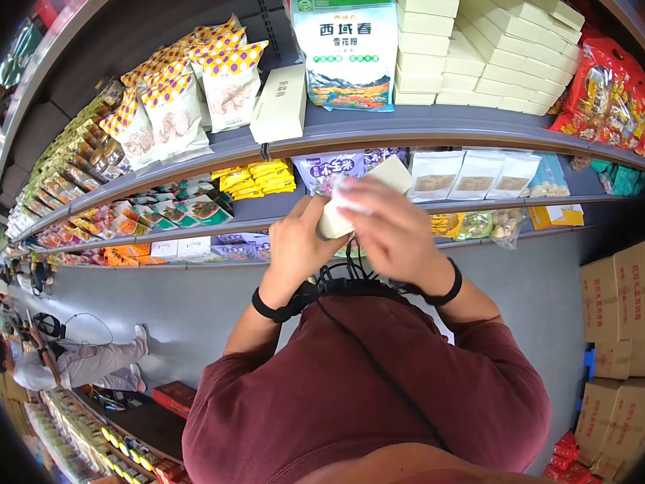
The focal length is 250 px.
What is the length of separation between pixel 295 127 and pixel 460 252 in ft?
3.767

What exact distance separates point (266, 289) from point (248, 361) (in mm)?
119

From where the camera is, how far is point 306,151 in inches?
19.98

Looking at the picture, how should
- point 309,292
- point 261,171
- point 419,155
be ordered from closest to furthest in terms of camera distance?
point 309,292, point 419,155, point 261,171

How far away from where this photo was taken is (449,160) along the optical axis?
27.32 inches

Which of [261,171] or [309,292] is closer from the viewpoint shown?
[309,292]

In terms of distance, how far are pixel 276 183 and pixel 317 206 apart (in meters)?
0.621

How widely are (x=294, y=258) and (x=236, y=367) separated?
18.8 cm

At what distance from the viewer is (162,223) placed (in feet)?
3.211

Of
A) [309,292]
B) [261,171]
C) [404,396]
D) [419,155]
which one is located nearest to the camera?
[404,396]

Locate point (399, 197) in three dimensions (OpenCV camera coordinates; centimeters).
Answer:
(7.8, -4.6, 24.3)

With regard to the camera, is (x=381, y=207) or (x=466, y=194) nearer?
(x=381, y=207)

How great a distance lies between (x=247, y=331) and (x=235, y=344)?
4.1cm

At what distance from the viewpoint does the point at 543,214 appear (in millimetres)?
1279

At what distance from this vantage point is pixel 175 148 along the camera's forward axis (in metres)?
0.470

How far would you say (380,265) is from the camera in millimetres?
265

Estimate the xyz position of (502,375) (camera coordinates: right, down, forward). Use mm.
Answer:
(192, 150, 187)

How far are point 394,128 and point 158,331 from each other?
8.572 ft

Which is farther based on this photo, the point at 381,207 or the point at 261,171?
the point at 261,171

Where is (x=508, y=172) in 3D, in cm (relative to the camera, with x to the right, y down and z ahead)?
(68.4, -25.3, 70.0)

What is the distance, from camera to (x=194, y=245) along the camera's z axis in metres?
1.299

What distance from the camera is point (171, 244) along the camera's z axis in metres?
1.290

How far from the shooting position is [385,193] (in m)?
0.242
